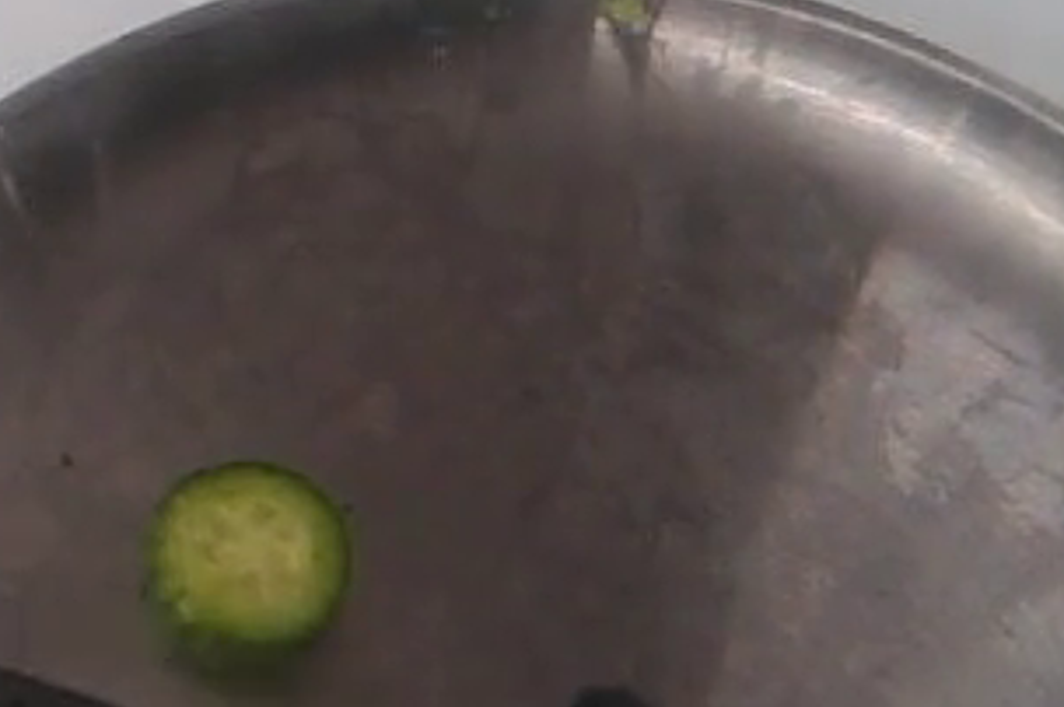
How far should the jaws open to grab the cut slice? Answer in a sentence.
The estimated width of the cut slice is 0.025 meters.
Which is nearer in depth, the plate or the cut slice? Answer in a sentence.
Looking at the plate and the cut slice, the camera sits closer to the cut slice.
